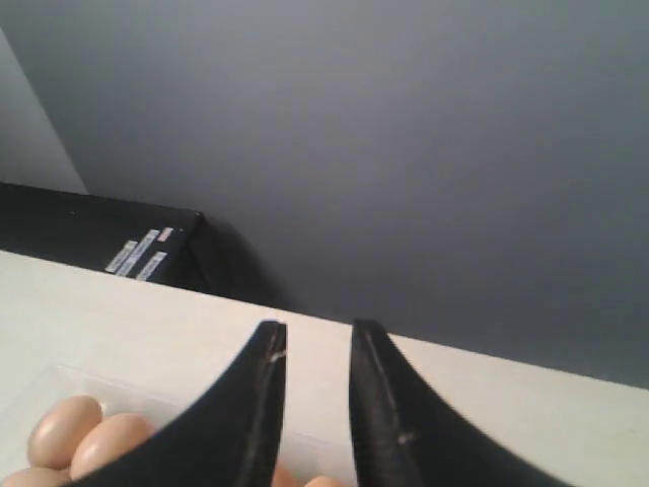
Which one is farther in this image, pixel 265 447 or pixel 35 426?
pixel 35 426

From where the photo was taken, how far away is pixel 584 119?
21.77 inches

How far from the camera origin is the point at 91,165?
1016mm

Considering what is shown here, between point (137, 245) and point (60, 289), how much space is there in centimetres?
34.2

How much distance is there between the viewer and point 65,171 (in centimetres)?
107.5

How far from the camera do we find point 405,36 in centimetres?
57.4

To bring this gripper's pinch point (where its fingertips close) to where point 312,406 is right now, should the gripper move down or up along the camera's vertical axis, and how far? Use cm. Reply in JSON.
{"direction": "down", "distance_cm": 11.6}

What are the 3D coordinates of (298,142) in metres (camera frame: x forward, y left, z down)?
(0.748, 0.037, -0.119)

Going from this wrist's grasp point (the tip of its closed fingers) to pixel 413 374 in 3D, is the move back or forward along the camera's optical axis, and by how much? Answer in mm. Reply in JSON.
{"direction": "back", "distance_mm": 29}

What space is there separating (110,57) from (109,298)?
0.444 m

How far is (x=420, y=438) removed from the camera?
71 millimetres

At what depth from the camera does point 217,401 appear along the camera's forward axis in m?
0.080

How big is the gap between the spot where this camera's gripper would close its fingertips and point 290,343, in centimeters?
34.3

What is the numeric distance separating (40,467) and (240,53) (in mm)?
528

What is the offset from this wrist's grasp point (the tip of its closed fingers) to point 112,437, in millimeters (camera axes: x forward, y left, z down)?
(231, 146, 118)

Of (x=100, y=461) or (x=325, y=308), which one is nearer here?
(x=100, y=461)

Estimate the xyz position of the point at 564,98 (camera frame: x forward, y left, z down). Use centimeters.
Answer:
(54.9, -26.2, -13.4)

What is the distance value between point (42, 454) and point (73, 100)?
0.709 metres

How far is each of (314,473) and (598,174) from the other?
0.464 metres

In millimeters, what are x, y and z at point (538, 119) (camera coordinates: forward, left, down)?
(573, -246, -117)

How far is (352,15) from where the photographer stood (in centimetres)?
58.4

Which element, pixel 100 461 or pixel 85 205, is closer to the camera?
pixel 100 461

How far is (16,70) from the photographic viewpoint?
2.975ft

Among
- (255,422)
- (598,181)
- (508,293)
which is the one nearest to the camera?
(255,422)

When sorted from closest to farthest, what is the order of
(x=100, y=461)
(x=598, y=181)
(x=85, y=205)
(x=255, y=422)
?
(x=255, y=422) → (x=100, y=461) → (x=598, y=181) → (x=85, y=205)

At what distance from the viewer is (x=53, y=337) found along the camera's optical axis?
19.24 inches

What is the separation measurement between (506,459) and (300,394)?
367 mm
